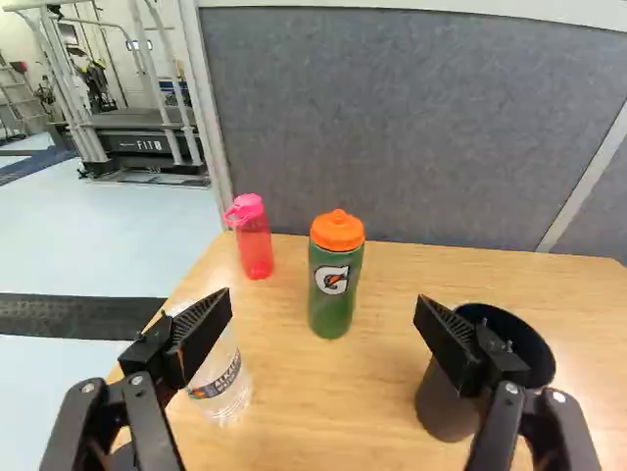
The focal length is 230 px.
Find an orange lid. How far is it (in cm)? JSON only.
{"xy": [337, 233], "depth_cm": 27.8}
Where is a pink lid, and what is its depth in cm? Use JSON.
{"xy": [249, 206], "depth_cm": 40.3}
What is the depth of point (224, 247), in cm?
58.4
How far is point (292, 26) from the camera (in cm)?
40.4
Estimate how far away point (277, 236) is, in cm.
62.5
